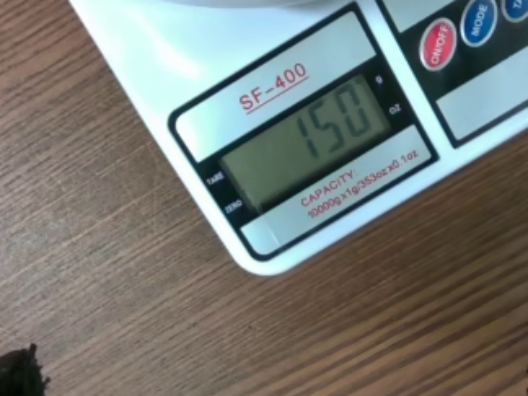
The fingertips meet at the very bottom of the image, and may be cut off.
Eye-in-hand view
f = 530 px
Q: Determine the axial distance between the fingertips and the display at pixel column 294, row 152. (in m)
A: ~0.08 m
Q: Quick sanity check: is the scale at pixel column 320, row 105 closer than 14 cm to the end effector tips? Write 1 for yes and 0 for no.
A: 1
